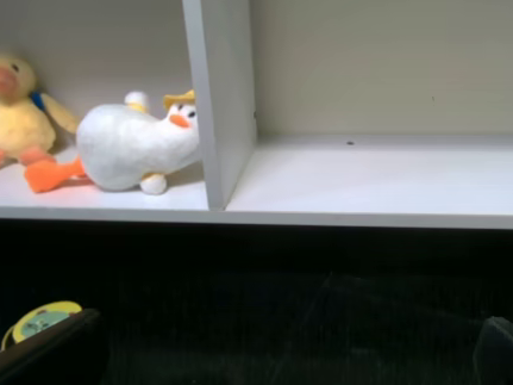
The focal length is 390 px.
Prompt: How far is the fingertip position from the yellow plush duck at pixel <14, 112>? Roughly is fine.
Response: Approx. 43 centimetres.

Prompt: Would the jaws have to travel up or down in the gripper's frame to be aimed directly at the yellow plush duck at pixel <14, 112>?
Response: Down.

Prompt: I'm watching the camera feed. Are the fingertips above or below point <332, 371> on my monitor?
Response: Above.

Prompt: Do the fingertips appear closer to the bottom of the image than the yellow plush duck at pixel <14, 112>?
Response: Yes.

